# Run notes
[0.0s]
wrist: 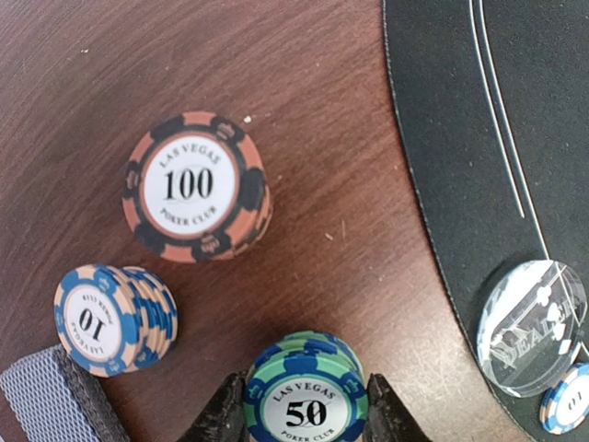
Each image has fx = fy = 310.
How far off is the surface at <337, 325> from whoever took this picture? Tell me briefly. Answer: Depth: 11.3 centimetres.
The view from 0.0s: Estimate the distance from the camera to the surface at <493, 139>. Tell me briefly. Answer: About 11.2 centimetres.
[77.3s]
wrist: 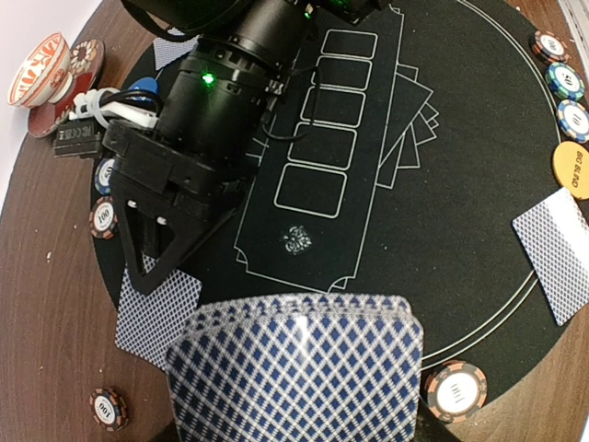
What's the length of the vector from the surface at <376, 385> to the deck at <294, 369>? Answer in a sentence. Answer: I get 1.8 centimetres.
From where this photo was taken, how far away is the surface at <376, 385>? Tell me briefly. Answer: Around 6.1 centimetres.
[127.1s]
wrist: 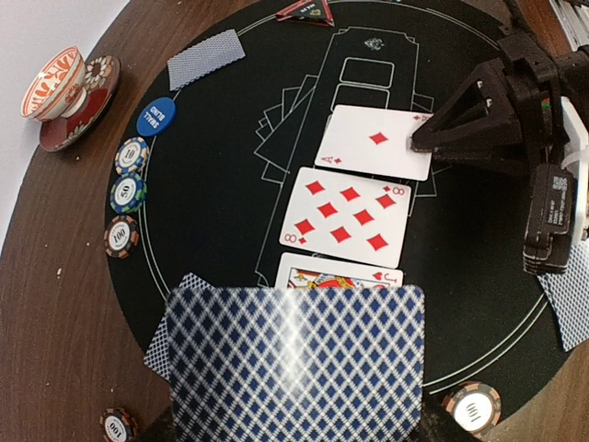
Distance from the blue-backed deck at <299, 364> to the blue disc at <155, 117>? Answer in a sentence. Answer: It's about 30.3 centimetres.
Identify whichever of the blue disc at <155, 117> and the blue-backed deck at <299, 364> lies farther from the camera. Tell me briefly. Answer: The blue disc, by depth.
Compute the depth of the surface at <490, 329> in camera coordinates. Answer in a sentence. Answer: Its depth is about 17.7 centimetres.
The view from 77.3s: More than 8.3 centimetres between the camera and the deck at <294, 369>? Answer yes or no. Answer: No
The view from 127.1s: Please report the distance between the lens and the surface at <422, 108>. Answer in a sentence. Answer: It's 23.2 centimetres away.
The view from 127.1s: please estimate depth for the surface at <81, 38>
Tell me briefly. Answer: Looks like 36.9 centimetres.
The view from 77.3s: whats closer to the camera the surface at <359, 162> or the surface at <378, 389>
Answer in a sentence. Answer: The surface at <378, 389> is the nearer one.
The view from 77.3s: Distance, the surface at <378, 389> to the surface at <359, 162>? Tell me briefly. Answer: Somewhere around 17.4 centimetres.
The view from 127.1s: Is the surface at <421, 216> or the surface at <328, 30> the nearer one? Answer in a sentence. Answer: The surface at <421, 216> is closer.
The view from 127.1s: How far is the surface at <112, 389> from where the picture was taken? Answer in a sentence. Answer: The camera is 21.6 centimetres from the surface at <112, 389>.
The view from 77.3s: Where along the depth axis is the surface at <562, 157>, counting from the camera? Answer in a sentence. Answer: That's 17.8 centimetres.
